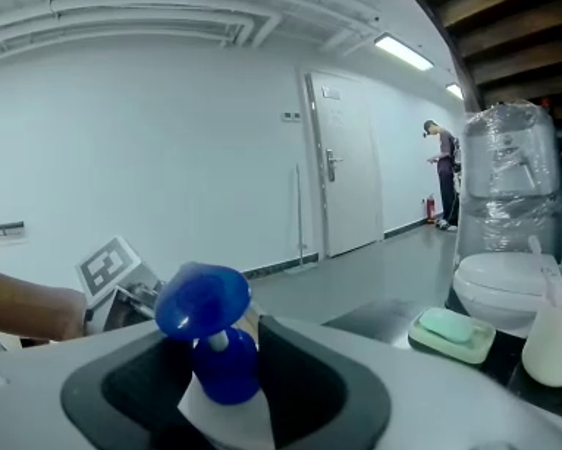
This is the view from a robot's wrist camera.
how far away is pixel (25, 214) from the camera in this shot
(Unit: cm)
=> around 98.7 cm
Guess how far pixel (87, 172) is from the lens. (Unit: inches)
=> around 48.1 in
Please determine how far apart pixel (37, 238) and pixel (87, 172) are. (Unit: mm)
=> around 674 mm
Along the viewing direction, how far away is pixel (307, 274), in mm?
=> around 2054 mm
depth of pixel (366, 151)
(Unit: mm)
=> around 2551 mm
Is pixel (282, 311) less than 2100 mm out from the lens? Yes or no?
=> yes
